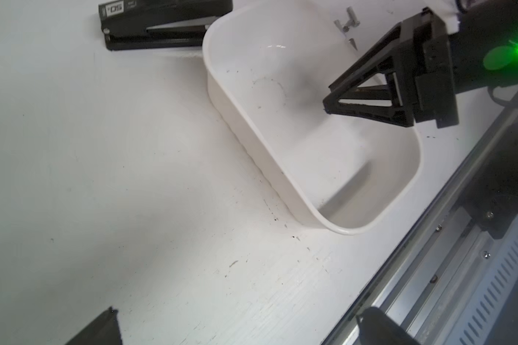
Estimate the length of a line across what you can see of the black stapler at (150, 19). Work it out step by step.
Actual size ≈ 14.5 cm
Edge pixels: (101, 28), (232, 7)
Size in pixels = √((232 − 101)² + (28 − 7)²) = 133 px
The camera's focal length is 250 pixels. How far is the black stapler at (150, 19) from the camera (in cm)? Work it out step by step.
Depth = focal length × actual size ÷ size in pixels = 250 × 14.5 ÷ 133 = 27.3 cm
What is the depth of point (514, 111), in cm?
40.7
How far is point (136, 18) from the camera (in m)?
0.267
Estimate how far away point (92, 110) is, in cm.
26.5
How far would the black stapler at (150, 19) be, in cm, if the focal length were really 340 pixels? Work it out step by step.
Depth = focal length × actual size ÷ size in pixels = 340 × 14.5 ÷ 133 = 37.1 cm
